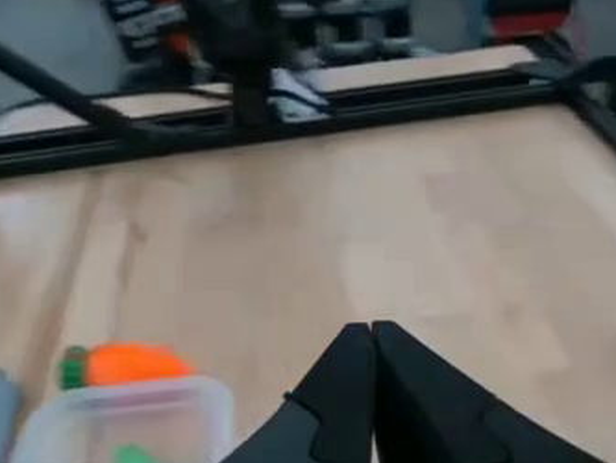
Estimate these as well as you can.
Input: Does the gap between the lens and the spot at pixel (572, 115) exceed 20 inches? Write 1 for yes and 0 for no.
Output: 1
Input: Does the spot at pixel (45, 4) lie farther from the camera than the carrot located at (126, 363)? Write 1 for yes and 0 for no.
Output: 1
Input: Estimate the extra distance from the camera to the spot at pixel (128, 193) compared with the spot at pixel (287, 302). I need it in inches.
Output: Looks like 5.9 inches.
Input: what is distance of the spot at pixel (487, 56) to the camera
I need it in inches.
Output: About 31.2 inches.
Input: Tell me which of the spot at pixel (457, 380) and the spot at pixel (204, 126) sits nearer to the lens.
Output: The spot at pixel (457, 380), I think.
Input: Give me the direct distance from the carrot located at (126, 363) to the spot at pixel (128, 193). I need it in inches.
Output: About 10.7 inches.
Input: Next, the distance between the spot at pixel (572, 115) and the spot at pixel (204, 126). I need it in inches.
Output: I get 16.3 inches.
